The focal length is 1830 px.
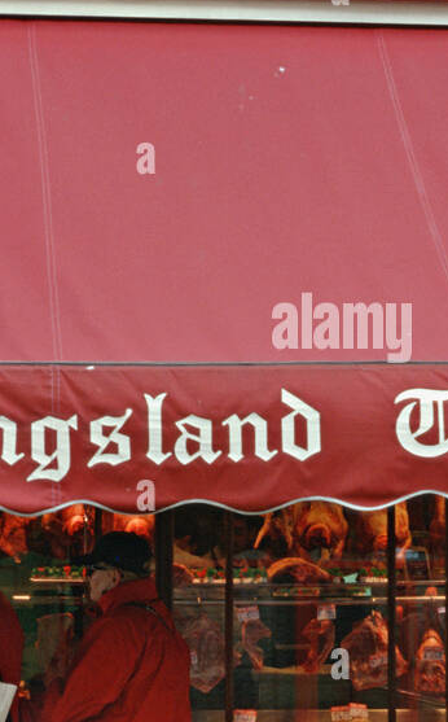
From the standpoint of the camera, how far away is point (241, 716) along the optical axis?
7.98 meters

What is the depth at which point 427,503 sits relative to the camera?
8.15 meters

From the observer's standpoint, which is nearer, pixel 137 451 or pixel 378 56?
pixel 137 451

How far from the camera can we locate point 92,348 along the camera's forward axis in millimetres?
6206

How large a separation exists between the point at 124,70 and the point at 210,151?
543 mm

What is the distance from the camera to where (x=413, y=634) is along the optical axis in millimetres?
8086

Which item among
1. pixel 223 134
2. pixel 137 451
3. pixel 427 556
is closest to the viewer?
pixel 137 451

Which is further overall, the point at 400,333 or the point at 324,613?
the point at 324,613

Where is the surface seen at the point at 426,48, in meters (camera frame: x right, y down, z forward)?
(0.81, -1.24, 7.26)

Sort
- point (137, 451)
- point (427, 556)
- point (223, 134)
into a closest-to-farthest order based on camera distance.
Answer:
point (137, 451), point (223, 134), point (427, 556)

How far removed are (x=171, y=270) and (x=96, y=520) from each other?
183 cm

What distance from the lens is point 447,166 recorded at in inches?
269

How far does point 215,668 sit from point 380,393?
2.54 meters

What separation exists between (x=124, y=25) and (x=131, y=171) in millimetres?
825

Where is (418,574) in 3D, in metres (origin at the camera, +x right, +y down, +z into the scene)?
(0.87, 0.95, 8.12)

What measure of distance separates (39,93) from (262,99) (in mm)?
843

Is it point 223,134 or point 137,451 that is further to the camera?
point 223,134

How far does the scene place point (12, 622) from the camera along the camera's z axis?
21.4 ft

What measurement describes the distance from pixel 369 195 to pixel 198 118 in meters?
0.73

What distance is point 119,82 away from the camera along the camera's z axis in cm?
706

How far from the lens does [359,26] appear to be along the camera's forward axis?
7.33 m

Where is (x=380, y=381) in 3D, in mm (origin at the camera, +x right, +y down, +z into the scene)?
(504, 67, 5890)

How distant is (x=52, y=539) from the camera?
796 centimetres
